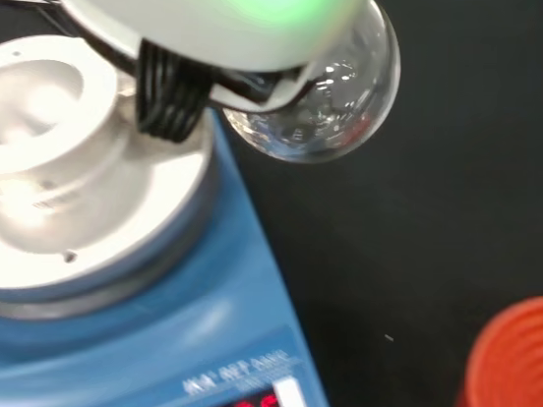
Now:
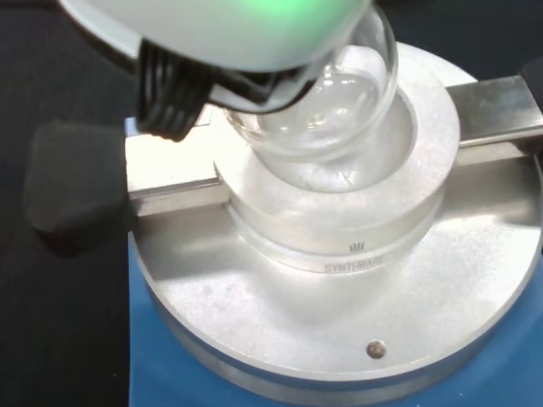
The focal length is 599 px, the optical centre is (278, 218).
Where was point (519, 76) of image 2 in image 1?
hidden
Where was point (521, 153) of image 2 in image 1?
hidden
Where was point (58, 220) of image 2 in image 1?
out of view
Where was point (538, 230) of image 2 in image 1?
[201, 154]
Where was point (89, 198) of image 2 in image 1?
out of view
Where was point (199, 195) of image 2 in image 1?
out of view
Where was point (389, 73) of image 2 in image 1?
moved
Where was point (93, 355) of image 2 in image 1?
out of view
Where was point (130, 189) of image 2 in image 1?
out of view
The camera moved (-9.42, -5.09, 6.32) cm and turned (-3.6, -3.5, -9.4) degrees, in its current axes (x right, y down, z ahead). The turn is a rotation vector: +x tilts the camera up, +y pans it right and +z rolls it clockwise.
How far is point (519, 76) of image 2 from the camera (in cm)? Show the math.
Match in image 1: hidden, so can't triangulate
Depth by eye ≈ 19.8 cm
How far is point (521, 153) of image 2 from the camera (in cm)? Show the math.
Match in image 1: hidden, so can't triangulate
Depth by eye ≈ 19.8 cm
